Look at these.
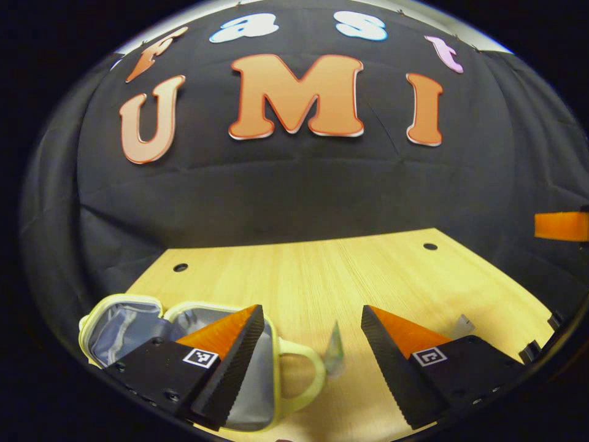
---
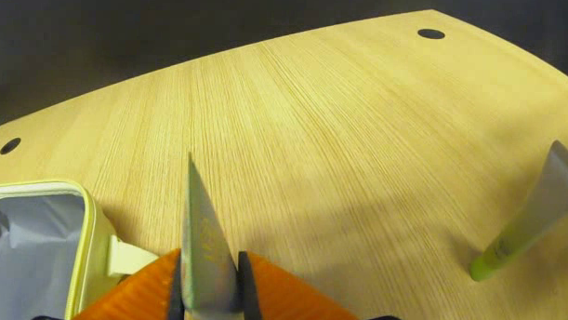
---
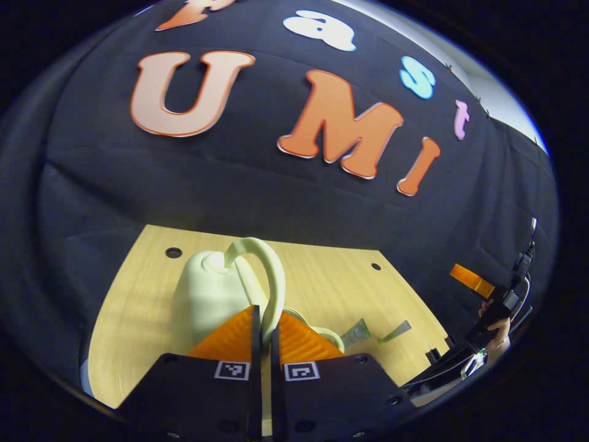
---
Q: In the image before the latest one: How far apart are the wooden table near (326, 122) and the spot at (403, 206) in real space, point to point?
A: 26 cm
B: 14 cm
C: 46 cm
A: B
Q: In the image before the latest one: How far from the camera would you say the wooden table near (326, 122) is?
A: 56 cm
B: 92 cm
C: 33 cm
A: C
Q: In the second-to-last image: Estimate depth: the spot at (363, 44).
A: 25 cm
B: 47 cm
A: B
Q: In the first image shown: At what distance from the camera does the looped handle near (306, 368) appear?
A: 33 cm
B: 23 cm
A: B
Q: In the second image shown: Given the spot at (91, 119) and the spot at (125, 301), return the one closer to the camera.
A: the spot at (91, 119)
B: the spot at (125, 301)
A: B
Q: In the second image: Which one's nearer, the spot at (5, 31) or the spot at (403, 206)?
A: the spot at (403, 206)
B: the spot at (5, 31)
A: A
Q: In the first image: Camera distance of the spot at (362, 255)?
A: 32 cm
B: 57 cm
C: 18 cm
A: B
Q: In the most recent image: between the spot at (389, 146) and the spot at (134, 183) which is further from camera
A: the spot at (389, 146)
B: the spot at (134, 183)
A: A
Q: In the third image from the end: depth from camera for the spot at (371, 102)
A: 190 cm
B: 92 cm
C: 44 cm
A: C
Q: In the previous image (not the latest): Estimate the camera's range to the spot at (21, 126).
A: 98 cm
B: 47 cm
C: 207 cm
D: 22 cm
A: B
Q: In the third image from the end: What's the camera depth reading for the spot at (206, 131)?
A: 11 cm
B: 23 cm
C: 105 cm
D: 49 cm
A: D
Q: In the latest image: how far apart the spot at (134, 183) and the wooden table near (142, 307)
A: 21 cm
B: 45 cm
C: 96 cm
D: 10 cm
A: B
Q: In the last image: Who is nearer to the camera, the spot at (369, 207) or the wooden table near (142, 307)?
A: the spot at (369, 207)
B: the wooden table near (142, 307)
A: B
